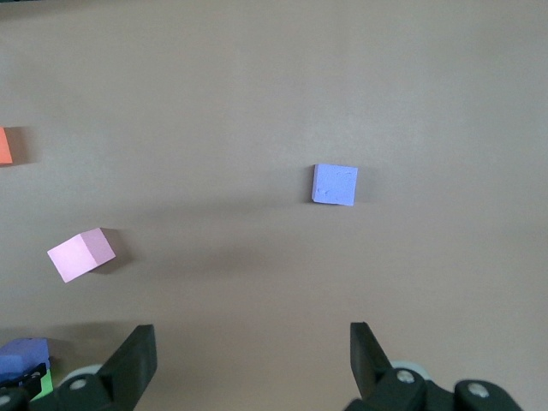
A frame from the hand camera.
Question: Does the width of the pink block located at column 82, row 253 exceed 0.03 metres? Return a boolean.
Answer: true

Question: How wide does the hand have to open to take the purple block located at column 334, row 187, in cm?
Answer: 6.3 centimetres

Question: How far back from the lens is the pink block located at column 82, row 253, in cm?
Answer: 52.5 centimetres

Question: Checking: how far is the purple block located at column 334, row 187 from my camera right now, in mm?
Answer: 504 millimetres

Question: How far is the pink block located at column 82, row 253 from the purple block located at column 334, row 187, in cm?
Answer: 41.1 centimetres

